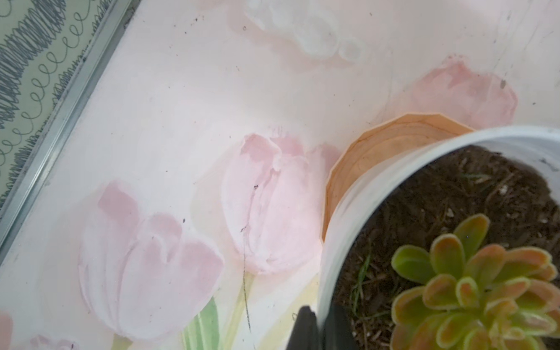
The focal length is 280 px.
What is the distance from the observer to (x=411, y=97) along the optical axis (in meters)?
0.193

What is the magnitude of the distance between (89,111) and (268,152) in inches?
5.19

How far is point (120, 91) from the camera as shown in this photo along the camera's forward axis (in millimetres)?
220

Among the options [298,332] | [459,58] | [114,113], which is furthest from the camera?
[114,113]

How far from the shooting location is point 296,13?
0.200 m

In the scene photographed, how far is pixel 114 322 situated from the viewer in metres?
0.233

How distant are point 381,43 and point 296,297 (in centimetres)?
18.6

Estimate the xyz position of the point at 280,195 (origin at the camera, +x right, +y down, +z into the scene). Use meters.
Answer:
(0.002, 0.014, 0.210)

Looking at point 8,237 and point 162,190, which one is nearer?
point 162,190

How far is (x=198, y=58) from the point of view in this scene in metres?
0.211

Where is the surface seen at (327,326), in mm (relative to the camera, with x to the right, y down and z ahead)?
(15, 42, 85)

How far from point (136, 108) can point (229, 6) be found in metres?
0.097

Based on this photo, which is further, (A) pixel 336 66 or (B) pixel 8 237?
(B) pixel 8 237

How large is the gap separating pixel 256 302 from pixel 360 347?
0.413ft

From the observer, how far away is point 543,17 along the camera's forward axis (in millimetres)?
177

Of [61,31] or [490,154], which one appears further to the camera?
[61,31]

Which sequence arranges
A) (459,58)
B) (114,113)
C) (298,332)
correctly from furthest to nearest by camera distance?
1. (114,113)
2. (459,58)
3. (298,332)

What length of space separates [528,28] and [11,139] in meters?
0.400

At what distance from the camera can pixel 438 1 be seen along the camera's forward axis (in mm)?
186

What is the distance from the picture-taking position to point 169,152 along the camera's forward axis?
0.717 feet

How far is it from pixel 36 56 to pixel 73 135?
6.3 centimetres

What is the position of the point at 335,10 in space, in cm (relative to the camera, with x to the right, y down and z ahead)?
(4.1, -11.2, 19.6)

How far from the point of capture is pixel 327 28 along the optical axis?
0.198 metres
